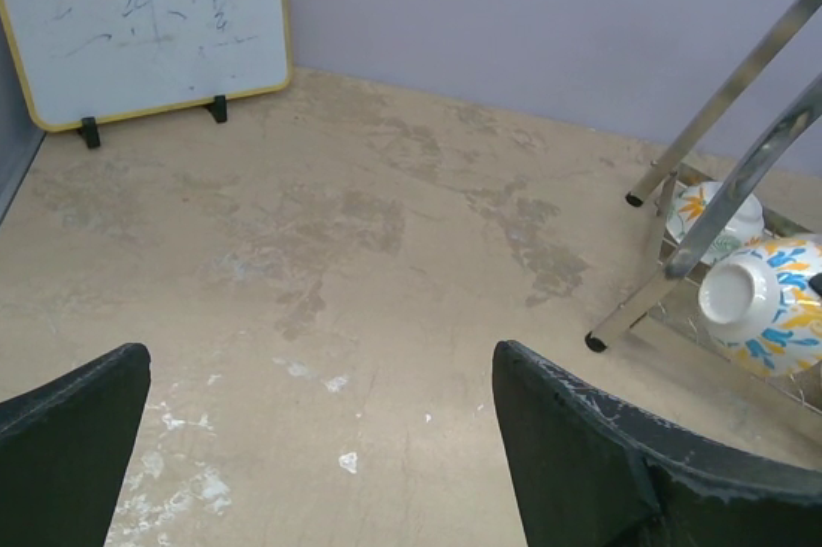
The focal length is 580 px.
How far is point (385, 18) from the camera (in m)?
0.735
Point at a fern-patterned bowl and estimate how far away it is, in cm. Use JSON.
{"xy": [760, 303], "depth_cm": 45.8}
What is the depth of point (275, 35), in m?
0.688
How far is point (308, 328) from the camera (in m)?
0.545
